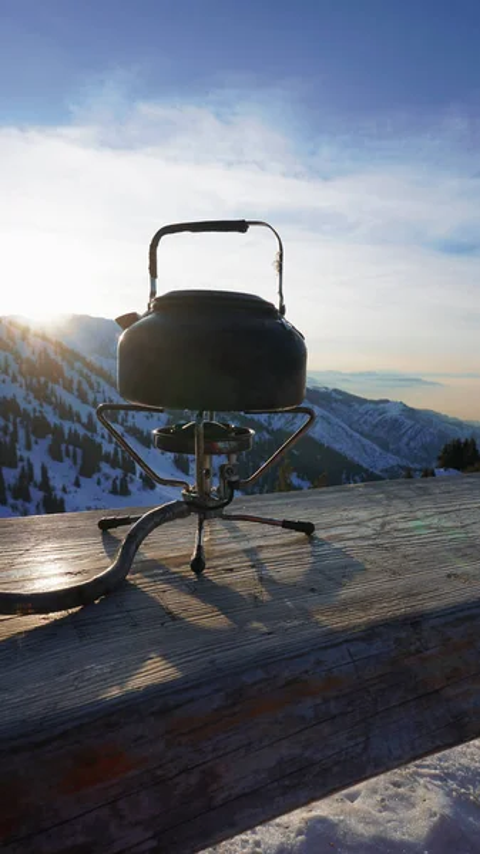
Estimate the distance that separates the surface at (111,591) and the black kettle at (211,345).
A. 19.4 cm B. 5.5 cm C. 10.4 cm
A
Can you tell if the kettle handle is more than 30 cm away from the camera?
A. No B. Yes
B
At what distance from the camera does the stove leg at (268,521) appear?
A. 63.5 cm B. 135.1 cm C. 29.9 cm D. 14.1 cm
A
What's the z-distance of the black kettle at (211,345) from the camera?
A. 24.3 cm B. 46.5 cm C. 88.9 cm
B
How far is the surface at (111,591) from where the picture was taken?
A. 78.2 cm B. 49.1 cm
B
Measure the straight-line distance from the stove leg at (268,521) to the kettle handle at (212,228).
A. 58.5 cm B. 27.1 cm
B
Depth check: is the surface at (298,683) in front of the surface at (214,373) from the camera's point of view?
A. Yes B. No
A
